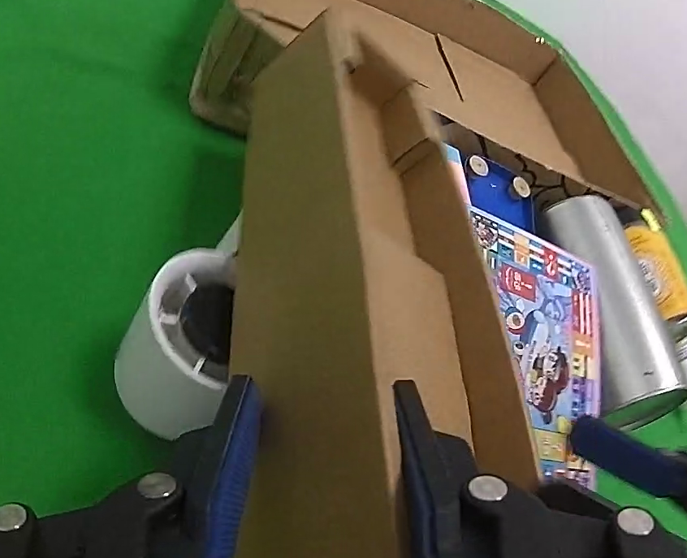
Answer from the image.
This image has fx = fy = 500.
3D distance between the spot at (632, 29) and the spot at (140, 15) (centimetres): 128.2
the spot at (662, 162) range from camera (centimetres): 145.5
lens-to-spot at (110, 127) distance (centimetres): 24.6
